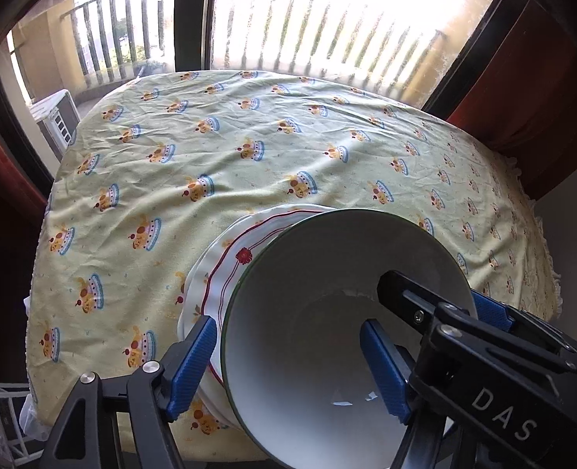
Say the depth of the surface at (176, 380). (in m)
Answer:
Maybe 0.063 m.
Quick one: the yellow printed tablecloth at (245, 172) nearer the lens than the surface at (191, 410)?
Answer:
no
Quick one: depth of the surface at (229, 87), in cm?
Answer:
Close to 35.0 cm.
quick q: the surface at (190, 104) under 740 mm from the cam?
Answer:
yes
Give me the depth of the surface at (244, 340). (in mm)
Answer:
Roughly 89 mm from the viewpoint.
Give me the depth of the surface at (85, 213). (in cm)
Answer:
Maybe 20.3 cm.
